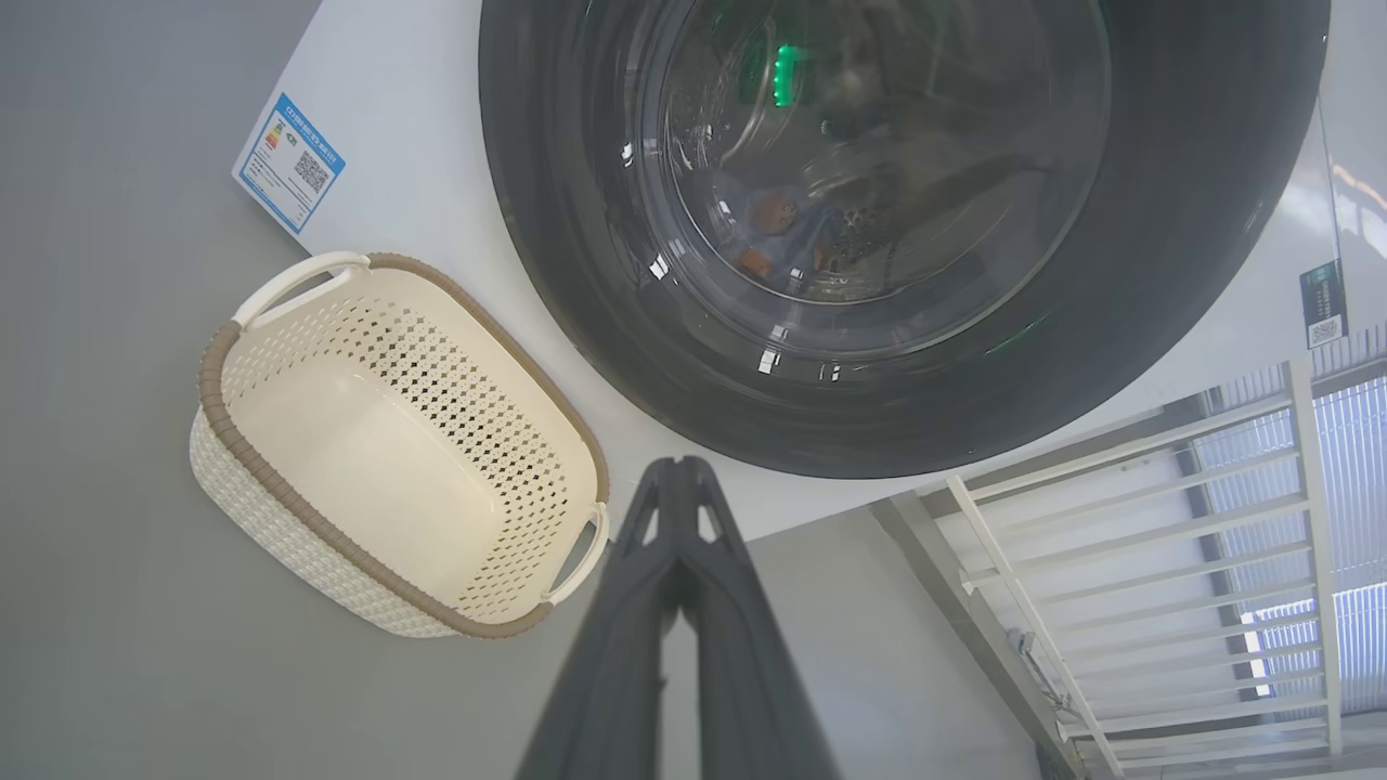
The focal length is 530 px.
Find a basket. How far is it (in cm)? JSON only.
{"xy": [397, 456], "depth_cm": 48.4}
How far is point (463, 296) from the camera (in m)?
0.448
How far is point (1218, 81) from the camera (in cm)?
24.9
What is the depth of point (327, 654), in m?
0.373
